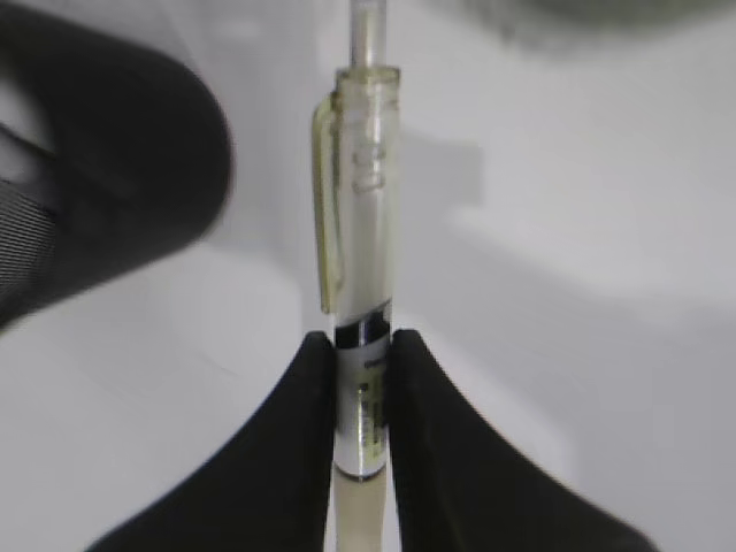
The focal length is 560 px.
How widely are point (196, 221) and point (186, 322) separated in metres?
0.051

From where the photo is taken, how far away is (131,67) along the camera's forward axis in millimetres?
160

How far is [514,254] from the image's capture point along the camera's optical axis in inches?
8.03

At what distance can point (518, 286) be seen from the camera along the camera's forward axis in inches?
8.14

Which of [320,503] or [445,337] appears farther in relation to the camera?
[445,337]

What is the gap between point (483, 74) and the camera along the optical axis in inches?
7.48

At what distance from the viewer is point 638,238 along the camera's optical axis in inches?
7.79

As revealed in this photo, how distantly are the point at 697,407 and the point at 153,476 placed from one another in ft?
0.716

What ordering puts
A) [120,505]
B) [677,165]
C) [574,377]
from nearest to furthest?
[677,165]
[574,377]
[120,505]

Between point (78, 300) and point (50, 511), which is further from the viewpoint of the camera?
point (50, 511)

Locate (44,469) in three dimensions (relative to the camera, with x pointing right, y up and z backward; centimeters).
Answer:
(-14.1, -9.3, -24.7)

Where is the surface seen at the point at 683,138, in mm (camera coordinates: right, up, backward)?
(104, 39, -188)

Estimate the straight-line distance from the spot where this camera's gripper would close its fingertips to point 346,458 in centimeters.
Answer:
2.1

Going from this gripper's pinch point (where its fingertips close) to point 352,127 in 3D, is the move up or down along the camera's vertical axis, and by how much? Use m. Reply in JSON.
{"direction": "up", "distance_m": 0.048}

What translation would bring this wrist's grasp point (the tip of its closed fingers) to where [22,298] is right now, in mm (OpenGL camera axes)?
(-77, 16, -6)

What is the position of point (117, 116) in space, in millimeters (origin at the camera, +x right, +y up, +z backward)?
(-63, 35, -142)

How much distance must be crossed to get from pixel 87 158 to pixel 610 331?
17.8cm

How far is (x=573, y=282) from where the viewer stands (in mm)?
204

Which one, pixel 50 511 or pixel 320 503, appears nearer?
pixel 320 503

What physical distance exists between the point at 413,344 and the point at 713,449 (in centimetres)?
16.8

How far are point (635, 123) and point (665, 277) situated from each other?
0.181 feet

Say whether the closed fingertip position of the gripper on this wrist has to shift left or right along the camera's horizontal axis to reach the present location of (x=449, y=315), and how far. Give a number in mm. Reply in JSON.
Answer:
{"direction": "right", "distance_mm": 31}

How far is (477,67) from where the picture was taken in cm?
19.0

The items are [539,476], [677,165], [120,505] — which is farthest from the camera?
[120,505]

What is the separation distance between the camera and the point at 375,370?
4.59 inches

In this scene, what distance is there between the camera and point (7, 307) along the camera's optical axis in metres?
0.128

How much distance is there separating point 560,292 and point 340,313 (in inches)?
4.65
